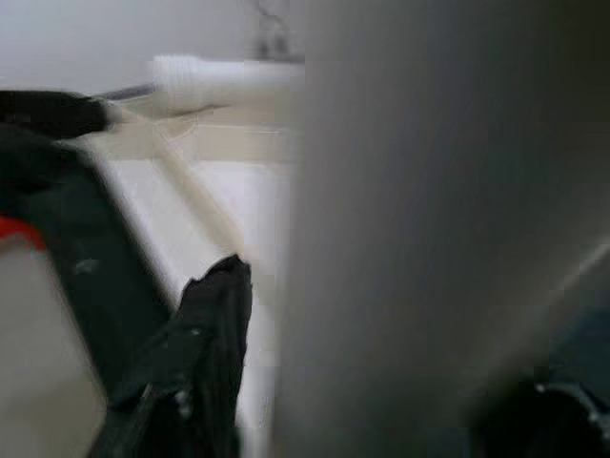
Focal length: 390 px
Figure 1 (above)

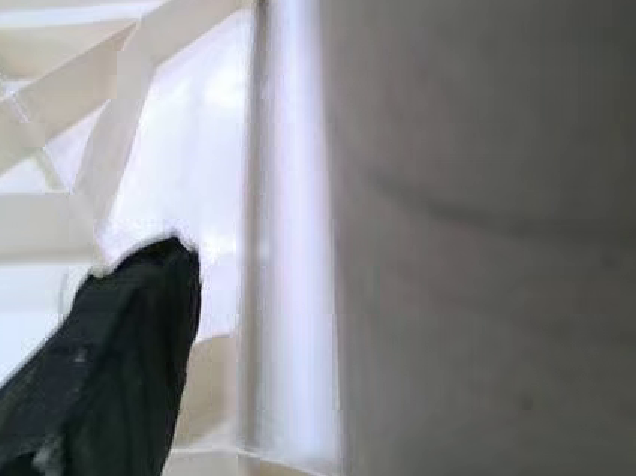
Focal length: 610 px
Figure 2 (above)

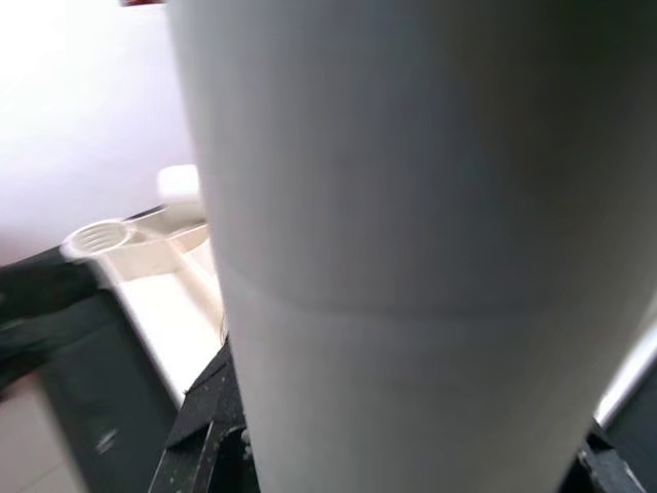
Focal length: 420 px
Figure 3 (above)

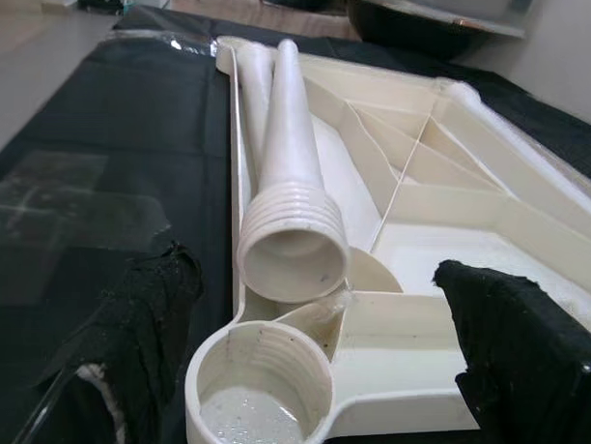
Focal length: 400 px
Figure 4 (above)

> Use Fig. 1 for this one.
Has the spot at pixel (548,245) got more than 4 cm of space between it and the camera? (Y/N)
Y
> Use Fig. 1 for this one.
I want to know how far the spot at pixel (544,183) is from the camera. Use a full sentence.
The distance between the lens and the spot at pixel (544,183) is 7.0 cm.
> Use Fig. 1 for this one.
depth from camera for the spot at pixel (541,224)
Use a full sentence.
The spot at pixel (541,224) has a depth from the camera of 7.3 cm.
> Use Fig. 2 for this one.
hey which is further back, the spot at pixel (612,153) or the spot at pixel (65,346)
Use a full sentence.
From the camera's viewpoint, the farther of the spot at pixel (612,153) and the spot at pixel (65,346) is the spot at pixel (65,346).
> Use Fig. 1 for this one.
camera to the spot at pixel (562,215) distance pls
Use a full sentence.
Along the camera's viewing axis, the spot at pixel (562,215) is 7.1 cm out.
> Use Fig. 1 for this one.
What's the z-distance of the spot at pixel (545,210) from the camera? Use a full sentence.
The camera sees the spot at pixel (545,210) at a depth of 7.1 cm.
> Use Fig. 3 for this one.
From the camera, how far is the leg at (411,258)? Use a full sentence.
The camera is separated from the leg at (411,258) by 5.1 cm.
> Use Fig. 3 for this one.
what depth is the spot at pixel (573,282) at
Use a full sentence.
The range from the camera to the spot at pixel (573,282) is 5.4 cm.
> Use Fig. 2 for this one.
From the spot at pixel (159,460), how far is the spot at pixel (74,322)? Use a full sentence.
Measured in 3D, the distance from the spot at pixel (159,460) to the spot at pixel (74,322) is 2.2 cm.
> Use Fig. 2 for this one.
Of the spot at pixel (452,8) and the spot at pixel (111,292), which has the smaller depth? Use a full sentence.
Looking at the spot at pixel (452,8) and the spot at pixel (111,292), what sits nearer the lens is the spot at pixel (452,8).
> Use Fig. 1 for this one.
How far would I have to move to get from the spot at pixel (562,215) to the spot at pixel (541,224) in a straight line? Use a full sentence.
From the spot at pixel (562,215) to the spot at pixel (541,224) it is 0.4 cm.
